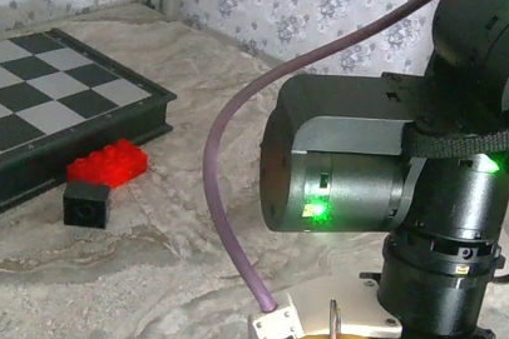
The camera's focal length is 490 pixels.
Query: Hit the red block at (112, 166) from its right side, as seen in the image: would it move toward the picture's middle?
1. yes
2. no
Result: 2.
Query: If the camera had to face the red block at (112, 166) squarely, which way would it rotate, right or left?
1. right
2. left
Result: 2.
